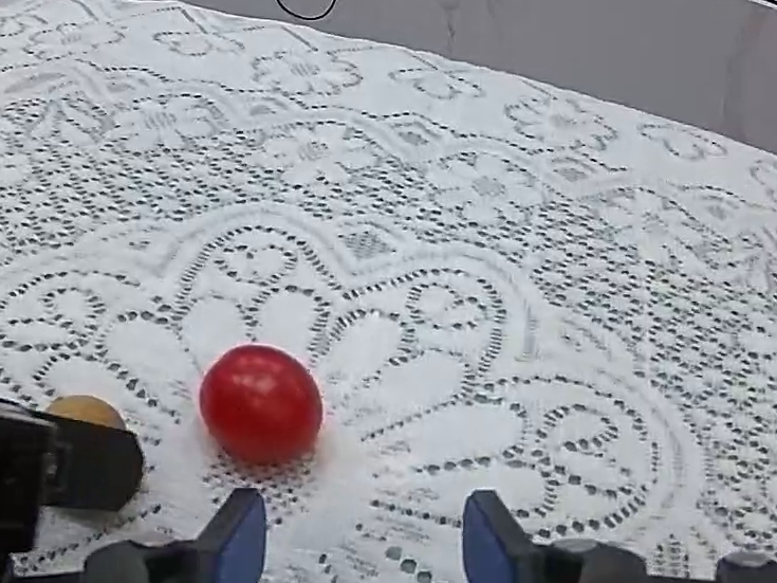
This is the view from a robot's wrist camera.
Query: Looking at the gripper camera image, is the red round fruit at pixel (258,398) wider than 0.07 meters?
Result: No
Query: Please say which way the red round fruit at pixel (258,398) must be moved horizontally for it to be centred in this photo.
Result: Right
